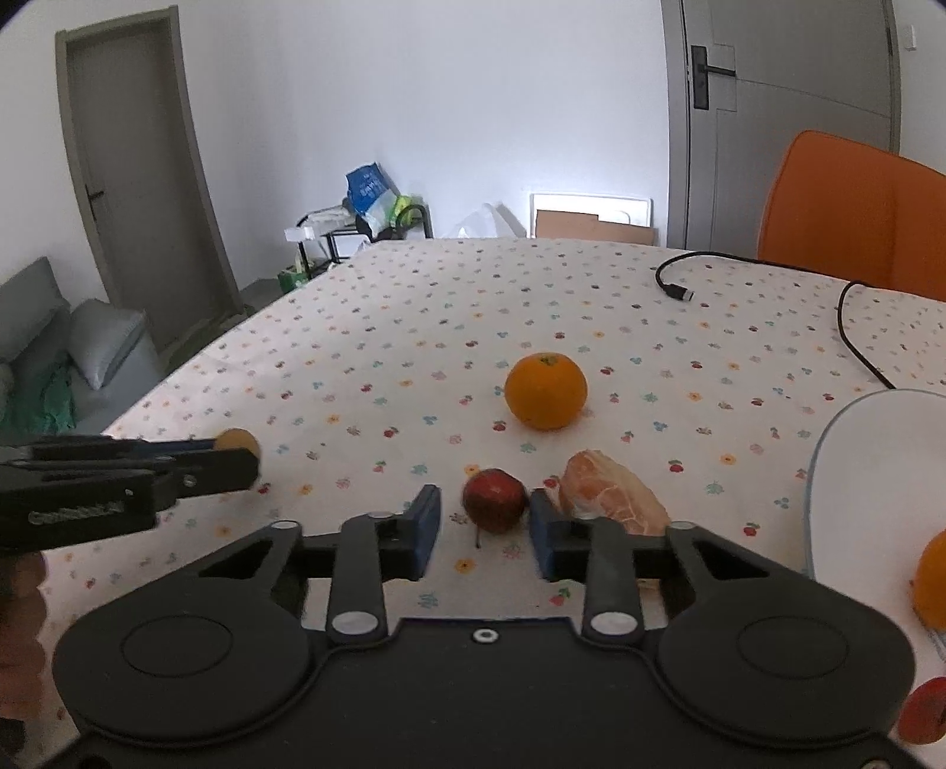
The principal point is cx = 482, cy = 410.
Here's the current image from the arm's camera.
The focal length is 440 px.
Question: In mm, what is the displacement from the camera's optical center to the small red apple? Use the axes x forward, y left, z up.
Answer: [159, -3, -40]

Question: What is the position of the peeled citrus segment expressed in the camera frame? Axes: x forward, y left, z up. Answer in mm.
Answer: [155, -46, -38]

